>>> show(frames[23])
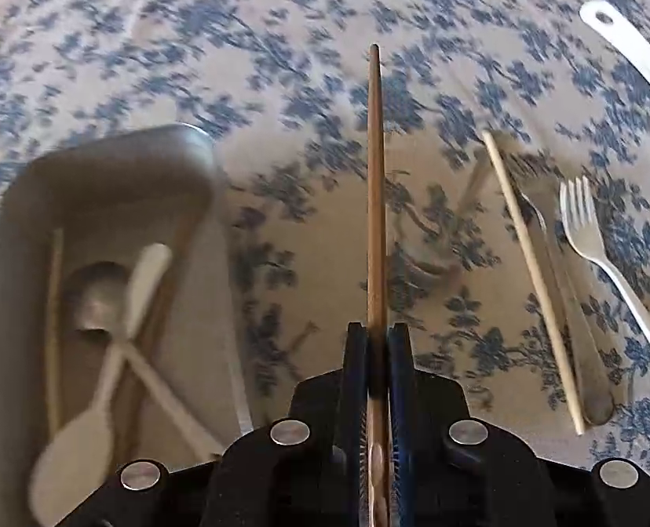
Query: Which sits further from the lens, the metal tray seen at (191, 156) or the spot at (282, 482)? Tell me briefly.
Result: The metal tray seen at (191, 156), I'd say.
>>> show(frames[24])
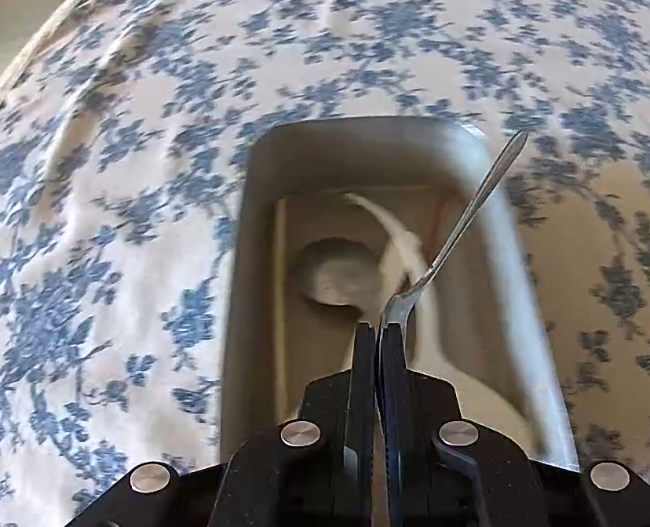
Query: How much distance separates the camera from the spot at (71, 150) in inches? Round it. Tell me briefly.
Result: Around 13 inches.
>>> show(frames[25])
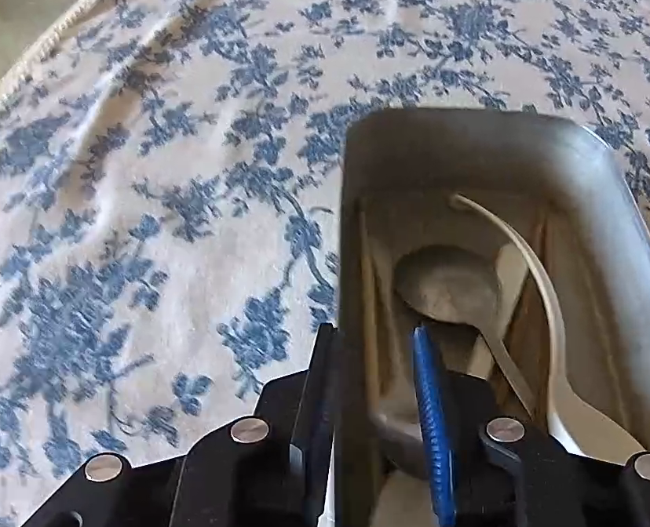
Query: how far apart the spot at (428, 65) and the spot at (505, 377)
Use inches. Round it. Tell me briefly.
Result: They're about 10 inches apart.
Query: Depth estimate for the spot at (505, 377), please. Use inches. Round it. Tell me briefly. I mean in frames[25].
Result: Somewhere near 7 inches.
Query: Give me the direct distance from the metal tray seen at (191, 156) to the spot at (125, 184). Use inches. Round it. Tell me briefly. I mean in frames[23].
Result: That's roughly 2 inches.
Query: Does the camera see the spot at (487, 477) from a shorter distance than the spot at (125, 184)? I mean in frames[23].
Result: yes
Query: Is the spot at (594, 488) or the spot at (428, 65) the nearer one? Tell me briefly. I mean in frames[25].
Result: The spot at (594, 488) is the nearer one.
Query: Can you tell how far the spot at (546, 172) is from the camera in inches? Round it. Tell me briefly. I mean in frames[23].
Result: It's roughly 11 inches from the lens.
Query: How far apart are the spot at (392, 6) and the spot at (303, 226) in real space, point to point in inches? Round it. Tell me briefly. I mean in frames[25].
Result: Just about 11 inches.
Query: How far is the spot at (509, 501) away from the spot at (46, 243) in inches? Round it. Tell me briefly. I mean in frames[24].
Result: It comes to 12 inches.
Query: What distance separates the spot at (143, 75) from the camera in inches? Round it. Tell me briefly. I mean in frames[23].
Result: 14 inches from the camera.
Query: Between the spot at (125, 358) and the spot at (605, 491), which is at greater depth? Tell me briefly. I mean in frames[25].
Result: It would be the spot at (125, 358).
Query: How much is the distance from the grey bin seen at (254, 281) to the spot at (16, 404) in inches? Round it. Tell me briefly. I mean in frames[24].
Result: Just about 6 inches.
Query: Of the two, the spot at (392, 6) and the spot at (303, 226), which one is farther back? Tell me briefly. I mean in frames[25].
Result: I think the spot at (392, 6).
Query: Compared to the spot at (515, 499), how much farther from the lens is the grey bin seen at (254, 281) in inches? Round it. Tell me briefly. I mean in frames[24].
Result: 7 inches behind.
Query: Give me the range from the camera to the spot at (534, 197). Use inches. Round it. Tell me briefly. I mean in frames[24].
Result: 11 inches from the camera.
